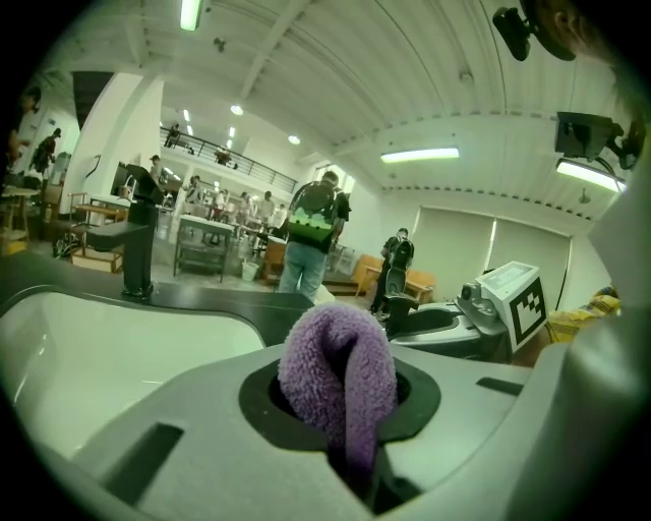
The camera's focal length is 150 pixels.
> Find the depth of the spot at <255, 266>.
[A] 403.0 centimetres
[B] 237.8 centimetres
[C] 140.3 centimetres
[B]
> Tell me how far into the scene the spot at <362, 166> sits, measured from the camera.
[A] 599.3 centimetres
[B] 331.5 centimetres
[B]
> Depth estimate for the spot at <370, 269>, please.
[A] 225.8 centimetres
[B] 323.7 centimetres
[B]
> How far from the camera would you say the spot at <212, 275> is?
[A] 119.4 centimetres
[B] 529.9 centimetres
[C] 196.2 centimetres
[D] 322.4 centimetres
[C]
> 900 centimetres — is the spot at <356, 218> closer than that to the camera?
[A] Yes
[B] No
[A]
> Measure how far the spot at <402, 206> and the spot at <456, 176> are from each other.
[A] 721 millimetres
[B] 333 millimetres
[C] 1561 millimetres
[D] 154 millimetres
[C]
